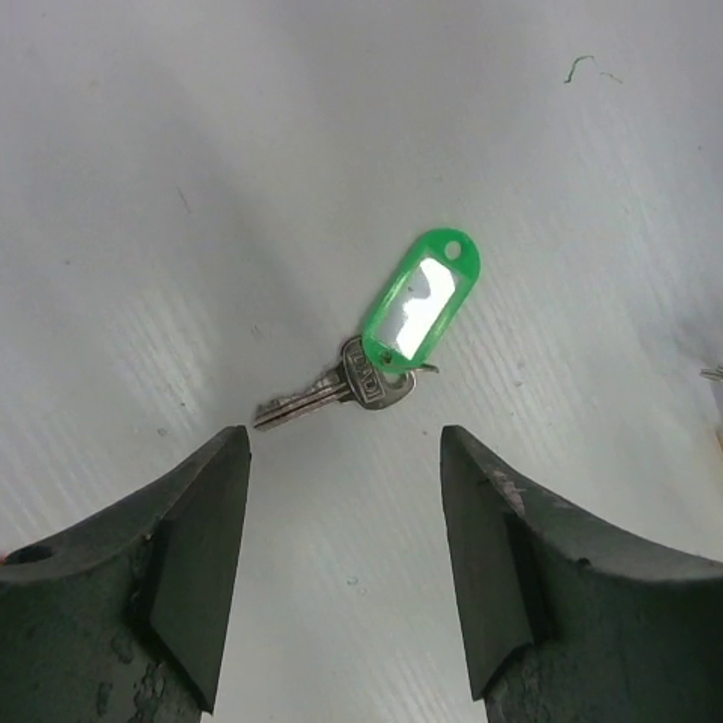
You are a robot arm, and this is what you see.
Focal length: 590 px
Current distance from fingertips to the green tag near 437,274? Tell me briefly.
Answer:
roughly 6.2cm
